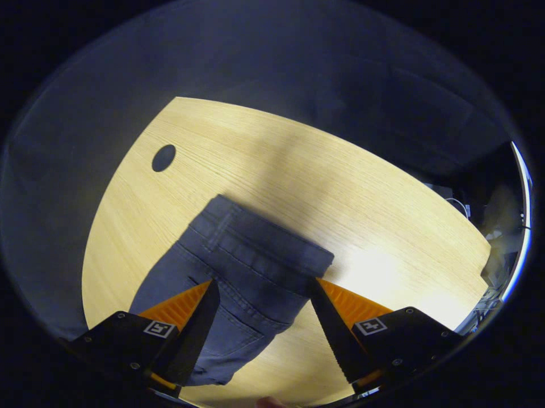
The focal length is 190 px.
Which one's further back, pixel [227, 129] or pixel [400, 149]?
Pixel [400, 149] is further away.
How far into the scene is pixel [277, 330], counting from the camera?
About 15.2 cm.
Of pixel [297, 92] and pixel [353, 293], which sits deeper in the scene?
Pixel [297, 92] lies farther out.
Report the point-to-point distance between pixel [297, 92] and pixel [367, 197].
That's roughly 46.5 cm.
